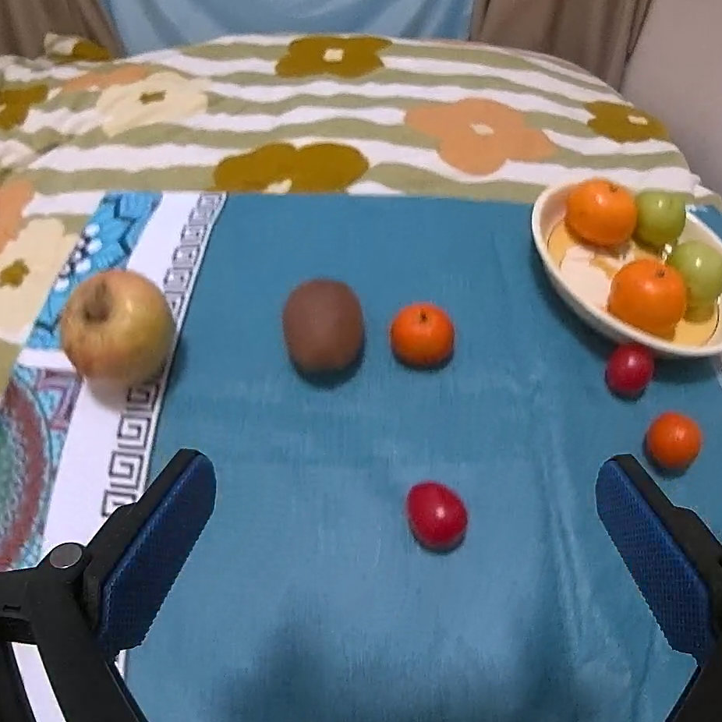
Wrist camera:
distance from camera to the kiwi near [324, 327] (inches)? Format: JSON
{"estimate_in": 10.7}

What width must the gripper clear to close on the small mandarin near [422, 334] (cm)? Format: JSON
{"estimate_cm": 3.9}

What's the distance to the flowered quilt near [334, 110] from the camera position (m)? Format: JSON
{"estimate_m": 0.868}

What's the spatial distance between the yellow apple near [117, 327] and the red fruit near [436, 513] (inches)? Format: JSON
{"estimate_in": 7.6}

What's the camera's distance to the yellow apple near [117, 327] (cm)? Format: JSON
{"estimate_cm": 22.8}

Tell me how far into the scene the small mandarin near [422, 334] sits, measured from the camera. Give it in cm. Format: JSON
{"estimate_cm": 28.2}

